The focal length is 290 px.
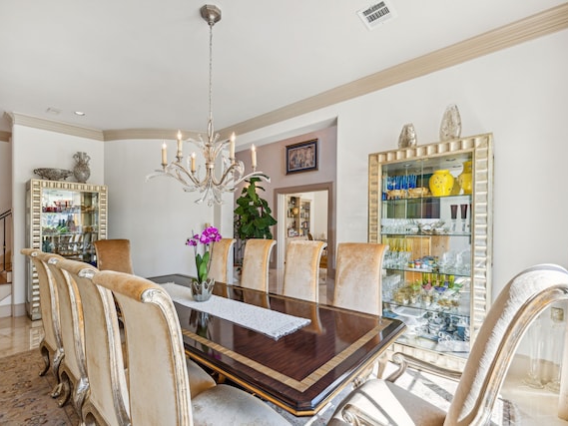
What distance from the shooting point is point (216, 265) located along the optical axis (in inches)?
120

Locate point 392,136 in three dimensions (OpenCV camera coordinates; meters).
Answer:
(1.10, -0.78, 3.00)

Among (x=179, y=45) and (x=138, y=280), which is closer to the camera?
(x=138, y=280)

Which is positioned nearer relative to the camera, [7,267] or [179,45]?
[179,45]

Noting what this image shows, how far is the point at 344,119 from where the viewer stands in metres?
3.36

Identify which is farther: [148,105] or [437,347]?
[148,105]

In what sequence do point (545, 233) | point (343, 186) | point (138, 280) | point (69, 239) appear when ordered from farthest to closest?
1. point (69, 239)
2. point (343, 186)
3. point (545, 233)
4. point (138, 280)

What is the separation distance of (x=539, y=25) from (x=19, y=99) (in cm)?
526

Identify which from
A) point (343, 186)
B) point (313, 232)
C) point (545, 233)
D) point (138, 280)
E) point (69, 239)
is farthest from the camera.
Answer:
point (313, 232)

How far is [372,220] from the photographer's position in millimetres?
2869

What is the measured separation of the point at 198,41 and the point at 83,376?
2.51 metres

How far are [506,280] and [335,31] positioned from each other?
2397 millimetres

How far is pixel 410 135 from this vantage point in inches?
106

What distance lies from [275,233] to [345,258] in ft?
15.4

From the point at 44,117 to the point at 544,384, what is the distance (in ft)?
20.2

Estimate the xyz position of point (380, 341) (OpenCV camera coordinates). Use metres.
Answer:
(0.48, 0.64, 1.46)

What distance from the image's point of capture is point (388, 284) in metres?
2.87

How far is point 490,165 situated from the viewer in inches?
89.5

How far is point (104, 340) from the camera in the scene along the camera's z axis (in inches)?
47.1

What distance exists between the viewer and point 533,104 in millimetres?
2300

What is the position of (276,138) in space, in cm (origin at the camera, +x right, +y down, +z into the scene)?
(-12, -108, 416)

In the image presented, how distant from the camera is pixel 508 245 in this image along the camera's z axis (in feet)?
7.79

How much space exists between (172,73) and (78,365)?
104 inches
